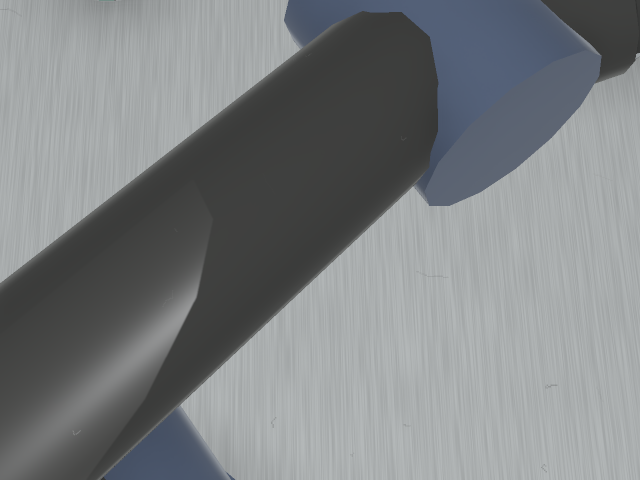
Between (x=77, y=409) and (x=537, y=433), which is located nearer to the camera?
(x=77, y=409)

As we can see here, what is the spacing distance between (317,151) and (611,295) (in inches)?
12.61

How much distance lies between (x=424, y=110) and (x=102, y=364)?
0.503 ft

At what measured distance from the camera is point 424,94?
42.1 centimetres

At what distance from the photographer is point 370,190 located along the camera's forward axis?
1.340 feet

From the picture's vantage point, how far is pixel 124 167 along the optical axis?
27.22 inches

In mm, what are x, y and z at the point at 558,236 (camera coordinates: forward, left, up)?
(676, -138, 2)

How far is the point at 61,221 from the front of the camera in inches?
26.65

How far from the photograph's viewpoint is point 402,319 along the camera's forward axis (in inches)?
25.80

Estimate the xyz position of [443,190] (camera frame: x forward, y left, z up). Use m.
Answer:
(0.461, -0.049, 0.020)

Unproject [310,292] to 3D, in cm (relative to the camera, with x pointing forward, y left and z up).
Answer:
(66.1, 0.5, -3.0)

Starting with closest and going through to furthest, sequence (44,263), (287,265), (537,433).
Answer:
(44,263)
(287,265)
(537,433)

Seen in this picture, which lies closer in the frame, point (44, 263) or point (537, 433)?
point (44, 263)

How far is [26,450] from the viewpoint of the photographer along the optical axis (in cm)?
32.8

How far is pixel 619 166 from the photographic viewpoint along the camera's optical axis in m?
0.69

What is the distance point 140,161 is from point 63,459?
0.38 metres

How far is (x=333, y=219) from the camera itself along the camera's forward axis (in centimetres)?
39.8

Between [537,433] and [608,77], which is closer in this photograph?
[608,77]

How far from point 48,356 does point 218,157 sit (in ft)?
0.29

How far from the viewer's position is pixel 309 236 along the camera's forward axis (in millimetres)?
391

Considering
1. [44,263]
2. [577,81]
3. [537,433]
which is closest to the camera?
[44,263]

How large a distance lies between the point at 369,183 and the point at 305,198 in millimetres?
30

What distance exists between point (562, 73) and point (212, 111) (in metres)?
0.31
